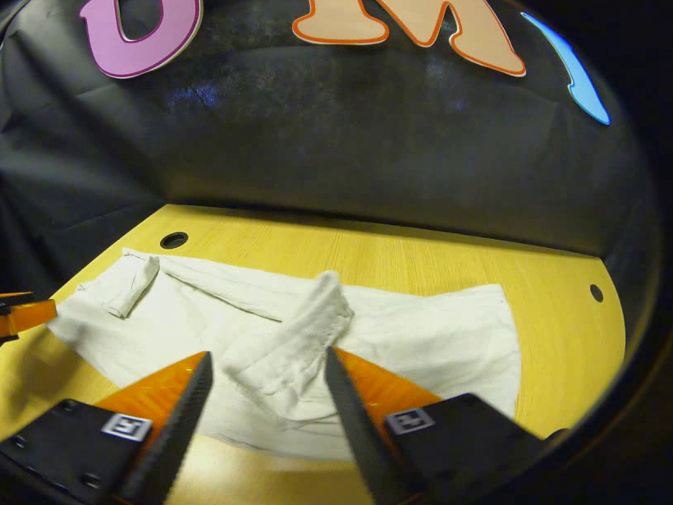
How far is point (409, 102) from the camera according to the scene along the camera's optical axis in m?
0.307

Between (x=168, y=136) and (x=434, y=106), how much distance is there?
453mm

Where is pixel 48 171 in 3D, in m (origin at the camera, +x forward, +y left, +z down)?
(0.314, 0.688, -0.236)

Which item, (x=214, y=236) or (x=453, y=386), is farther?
(x=214, y=236)

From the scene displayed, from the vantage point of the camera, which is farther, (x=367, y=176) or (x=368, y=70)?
(x=367, y=176)

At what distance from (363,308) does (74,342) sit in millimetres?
419

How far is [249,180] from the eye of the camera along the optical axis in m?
0.441

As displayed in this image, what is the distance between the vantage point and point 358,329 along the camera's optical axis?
27.6cm

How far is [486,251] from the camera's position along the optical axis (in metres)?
0.435

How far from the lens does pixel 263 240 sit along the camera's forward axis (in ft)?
1.477

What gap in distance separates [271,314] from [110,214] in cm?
55.6

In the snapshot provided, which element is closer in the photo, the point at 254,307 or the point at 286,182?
the point at 254,307

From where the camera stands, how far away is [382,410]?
0.081 meters

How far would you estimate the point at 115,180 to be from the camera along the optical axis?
44.2cm

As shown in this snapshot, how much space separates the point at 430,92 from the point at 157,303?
1.701 ft

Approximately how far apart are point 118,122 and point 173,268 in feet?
1.201

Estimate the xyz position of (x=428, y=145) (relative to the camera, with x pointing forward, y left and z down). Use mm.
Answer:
(353, -150, -176)

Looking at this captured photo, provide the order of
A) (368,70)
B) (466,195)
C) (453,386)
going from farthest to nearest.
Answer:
(466,195), (368,70), (453,386)

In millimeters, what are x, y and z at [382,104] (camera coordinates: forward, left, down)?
(315, -80, -230)

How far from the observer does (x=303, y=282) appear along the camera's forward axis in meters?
0.354

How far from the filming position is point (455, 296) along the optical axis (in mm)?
274

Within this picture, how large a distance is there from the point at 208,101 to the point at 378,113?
0.264 m

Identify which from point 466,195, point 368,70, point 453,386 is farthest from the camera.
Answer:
point 466,195
